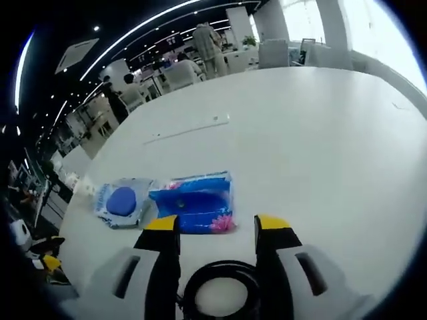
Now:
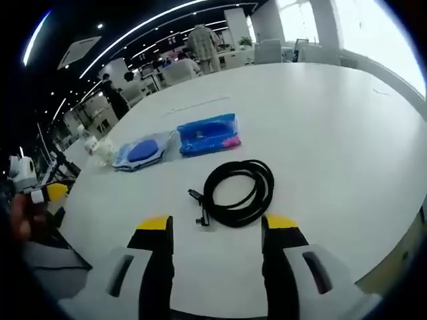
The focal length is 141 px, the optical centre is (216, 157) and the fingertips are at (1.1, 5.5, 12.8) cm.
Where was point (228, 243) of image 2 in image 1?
out of view
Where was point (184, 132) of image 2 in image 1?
[160, 199]
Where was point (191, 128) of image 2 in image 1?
[169, 196]
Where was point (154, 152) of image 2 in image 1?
[132, 209]
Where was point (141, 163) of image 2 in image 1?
[119, 222]
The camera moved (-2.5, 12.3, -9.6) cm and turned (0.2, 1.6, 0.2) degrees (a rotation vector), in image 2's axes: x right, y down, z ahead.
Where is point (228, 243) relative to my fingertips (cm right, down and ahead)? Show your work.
Same point in image 1: out of view, so can't triangulate
Depth by eye ≈ 15.3 cm
Right of the camera ≈ 1.6 cm
Down from the camera ≈ 10.6 cm
Offset = (right, down, depth) - fingertips = (1.6, 10.6, 15.3) - (1.1, 5.5, 12.8) = (0.5, 5.1, 2.5) cm
Would closing now pinch that exact spot? no
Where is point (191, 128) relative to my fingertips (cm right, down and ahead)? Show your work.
Same point in image 1: (169, 196)
Lens distortion: small
With the camera's turn undone = (169, 196) rotated by (-0.2, -1.6, -0.2) degrees = (165, 197)
Shift in y = 197 - 128 = 69 px
Pixels from centre = 197 - 157 = 40 px
Depth = (focal length · move down - pixels from centre · move ahead) / shift = (141 · 12.3 - 40 · (-9.6)) / 69 = (1734.3 - (-384)) / 69 = 2118.3 / 69 = 30.7 cm
Right of the camera ≈ -5.4 cm
Down from the camera ≈ -6.6 cm
Offset = (right, down, depth) - fingertips = (-5.4, -6.6, 30.7) - (1.1, 5.5, 12.8) = (-6.5, -12.1, 17.9) cm
Would closing now pinch that exact spot? no
